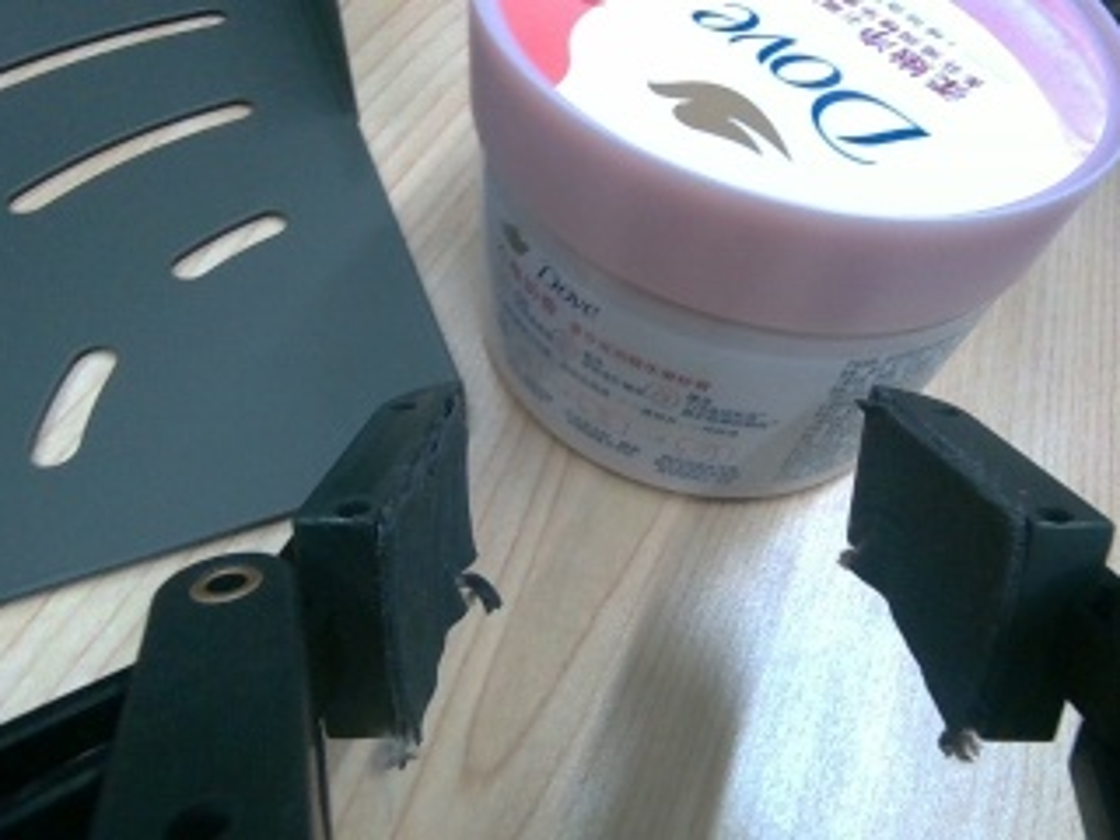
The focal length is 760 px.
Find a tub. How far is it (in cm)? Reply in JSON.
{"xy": [764, 229], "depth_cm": 9.0}
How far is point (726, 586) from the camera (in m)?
0.135
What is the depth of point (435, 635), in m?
0.087
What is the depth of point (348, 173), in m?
0.177
